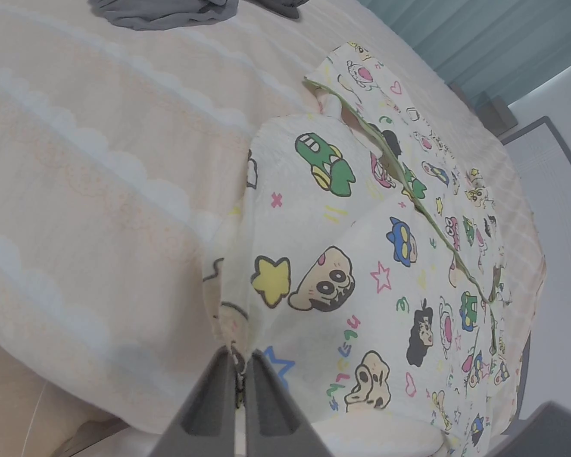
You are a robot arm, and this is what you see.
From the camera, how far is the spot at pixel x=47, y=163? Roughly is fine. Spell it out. Eight centimetres
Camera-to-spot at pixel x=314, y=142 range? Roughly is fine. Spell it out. Fifteen centimetres
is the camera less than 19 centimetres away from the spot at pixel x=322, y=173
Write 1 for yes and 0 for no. 1
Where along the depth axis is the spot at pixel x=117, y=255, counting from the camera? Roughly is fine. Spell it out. Nine centimetres
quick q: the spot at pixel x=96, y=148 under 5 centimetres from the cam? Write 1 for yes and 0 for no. 0
